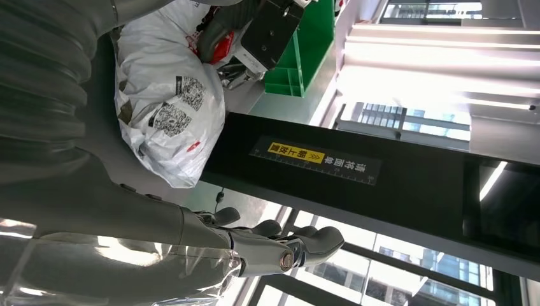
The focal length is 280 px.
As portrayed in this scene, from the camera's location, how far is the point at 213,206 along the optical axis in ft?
1.88

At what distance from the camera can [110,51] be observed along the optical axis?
29.2 cm
